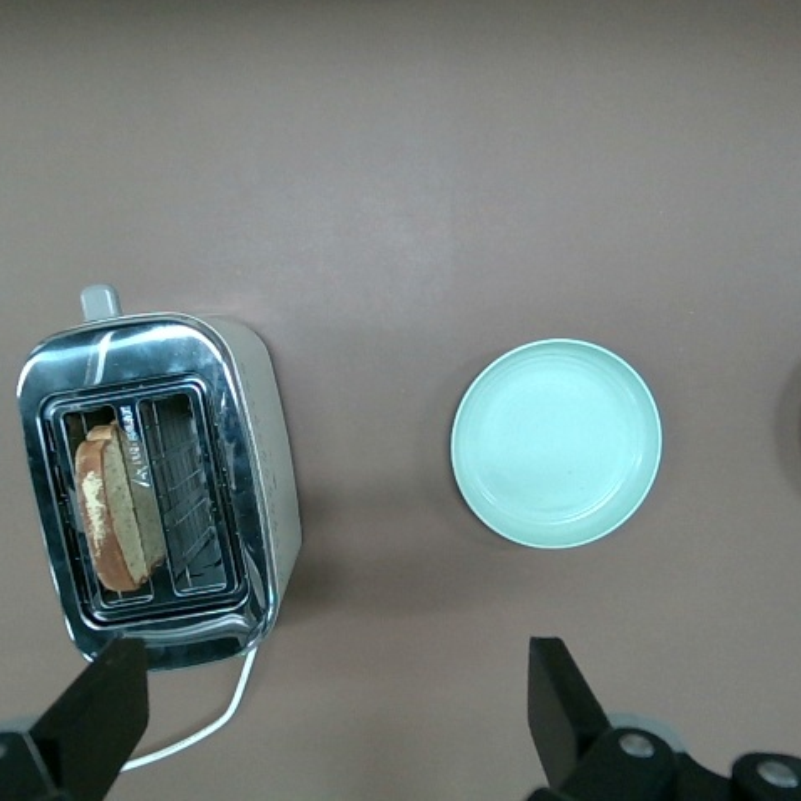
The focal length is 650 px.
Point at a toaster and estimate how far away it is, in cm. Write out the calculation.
Position in the image: (186, 389)
Opposite edges: (133, 316), (196, 662)
Size in pixels = √((196 − 133)² + (662 − 316)²) = 352 px
Real size ≈ 24.3 cm
Depth = focal length × real size ÷ size in pixels = 650 × 24.3 ÷ 352 = 44.9 cm
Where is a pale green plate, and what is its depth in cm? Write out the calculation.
Position in the image: (555, 439)
Opposite edges: (451, 443), (661, 443)
Size in pixels = 661 − 451 = 210 px
Real size ≈ 19.8 cm
Depth = focal length × real size ÷ size in pixels = 650 × 19.8 ÷ 210 = 61.3 cm
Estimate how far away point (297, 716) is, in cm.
65.3
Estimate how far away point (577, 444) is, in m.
0.621
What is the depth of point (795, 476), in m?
0.634
